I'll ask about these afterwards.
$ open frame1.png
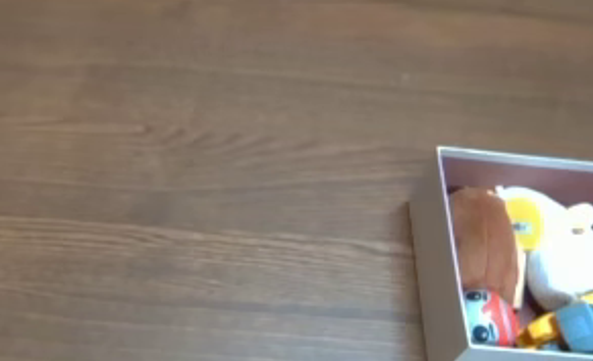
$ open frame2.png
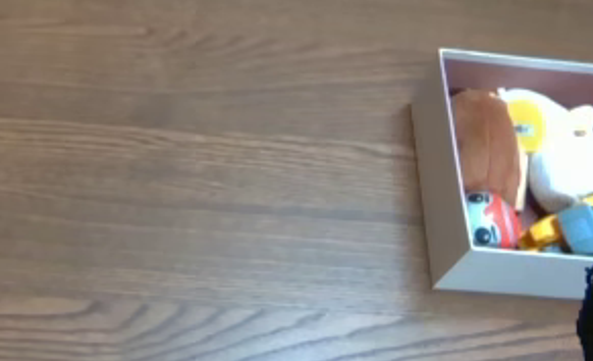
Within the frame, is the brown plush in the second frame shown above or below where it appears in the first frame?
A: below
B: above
B: above
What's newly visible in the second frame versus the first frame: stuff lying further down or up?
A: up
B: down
B: down
